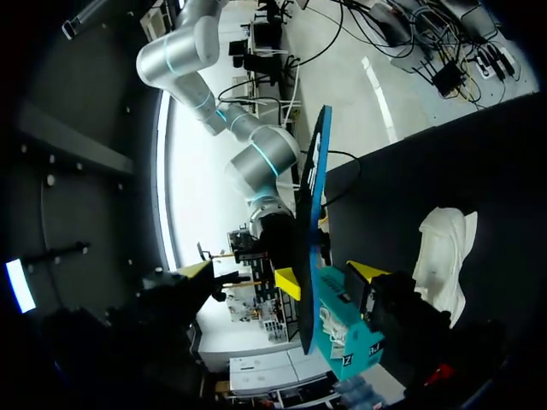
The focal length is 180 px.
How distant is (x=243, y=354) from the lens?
2.357 meters

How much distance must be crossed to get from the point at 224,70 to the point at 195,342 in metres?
5.337

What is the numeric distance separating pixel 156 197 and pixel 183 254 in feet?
3.632

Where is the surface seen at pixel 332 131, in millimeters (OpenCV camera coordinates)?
(652, -826, 1960)

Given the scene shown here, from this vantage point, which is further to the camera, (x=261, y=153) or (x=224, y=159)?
(x=224, y=159)

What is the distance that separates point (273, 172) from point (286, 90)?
3.416 metres

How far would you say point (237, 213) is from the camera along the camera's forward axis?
3.034 m

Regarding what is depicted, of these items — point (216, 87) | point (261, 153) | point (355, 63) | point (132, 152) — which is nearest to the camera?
point (261, 153)

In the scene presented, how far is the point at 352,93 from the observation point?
1.415 m

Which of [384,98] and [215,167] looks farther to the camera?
[215,167]

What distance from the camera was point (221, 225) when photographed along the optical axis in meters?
2.968

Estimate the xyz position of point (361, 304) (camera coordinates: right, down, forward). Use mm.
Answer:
(41, 50, 70)

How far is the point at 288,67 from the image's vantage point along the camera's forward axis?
259.1 centimetres

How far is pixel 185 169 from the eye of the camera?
9.388ft

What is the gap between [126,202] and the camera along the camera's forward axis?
2.304 meters

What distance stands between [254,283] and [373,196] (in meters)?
2.504

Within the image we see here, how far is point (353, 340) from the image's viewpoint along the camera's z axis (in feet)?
1.050
